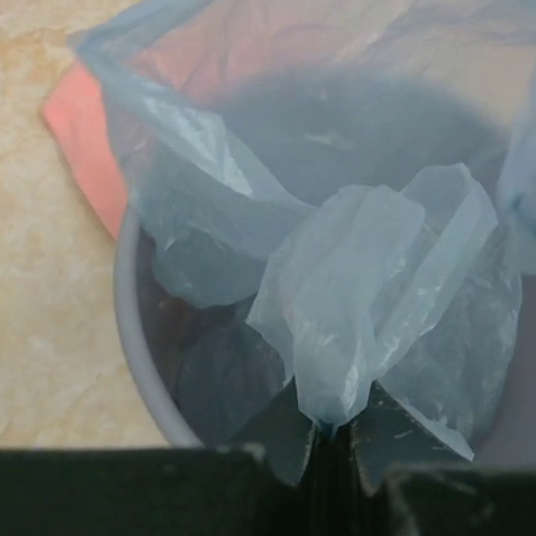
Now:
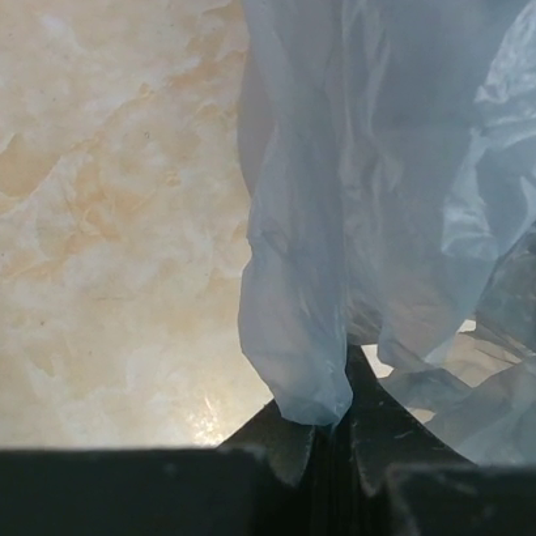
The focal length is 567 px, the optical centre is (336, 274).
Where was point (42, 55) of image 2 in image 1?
[30, 364]
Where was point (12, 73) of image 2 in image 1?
[9, 380]
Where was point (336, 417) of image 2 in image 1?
on the gripper
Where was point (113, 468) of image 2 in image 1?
on the gripper
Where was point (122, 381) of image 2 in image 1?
out of view
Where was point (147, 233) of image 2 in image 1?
hidden
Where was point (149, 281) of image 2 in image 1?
hidden
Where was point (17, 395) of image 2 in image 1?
out of view
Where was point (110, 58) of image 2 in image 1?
[76, 359]
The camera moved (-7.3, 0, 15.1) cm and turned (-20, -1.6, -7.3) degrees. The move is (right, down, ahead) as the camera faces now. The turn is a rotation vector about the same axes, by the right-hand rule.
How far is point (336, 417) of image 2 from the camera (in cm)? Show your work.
In image 1: it moves with the camera, so can't triangulate
Estimated depth ≈ 9.4 cm
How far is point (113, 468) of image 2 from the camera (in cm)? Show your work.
In image 1: it moves with the camera, so can't triangulate
Estimated depth ≈ 3.5 cm
